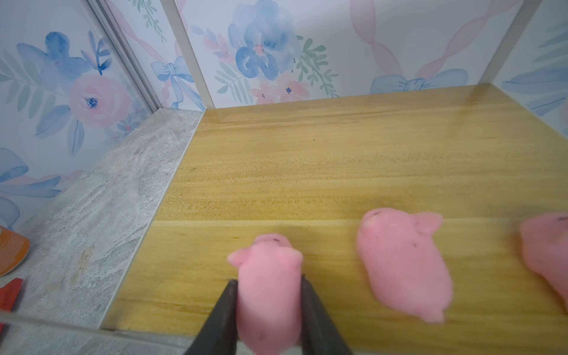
Operator: what is distance of the point at <134, 154> to the camera
Give it in centimetres. Answer in JSON.
Robot: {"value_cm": 47.9}
Operator: Is the point at <499, 113> nearer to the point the photo was taken from than the point at <337, 324>? Answer in JSON.
Robot: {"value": false}
Operator: Would the point at <179, 152> be farther from the viewpoint than the point at <266, 287>? Answer in JSON.
Robot: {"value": true}
